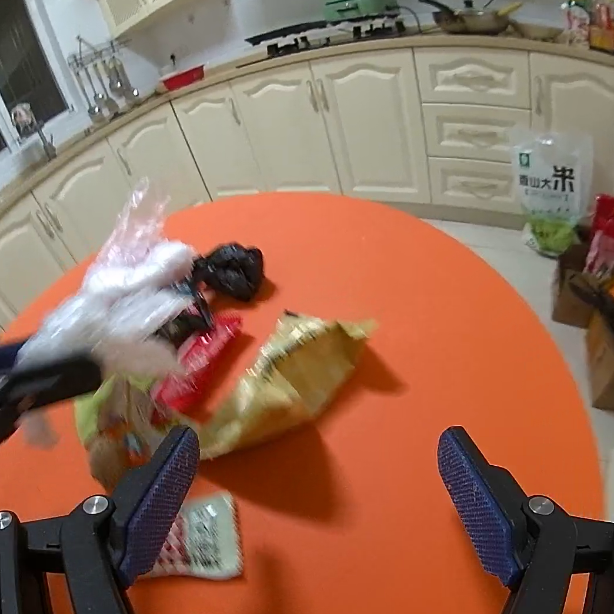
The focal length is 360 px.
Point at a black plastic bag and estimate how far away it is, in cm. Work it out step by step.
Position in the image: (232, 269)
Edges: (221, 293), (238, 243)
Apparent size = sqrt((238 - 221)^2 + (293 - 243)^2) = 53 px
Physical size: about 3.5 cm
Distance from the camera = focal length * physical size / apparent size = 360 * 3.5 / 53 = 23.8 cm
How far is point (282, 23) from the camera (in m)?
1.40
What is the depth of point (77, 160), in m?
1.12
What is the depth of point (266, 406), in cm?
13.5
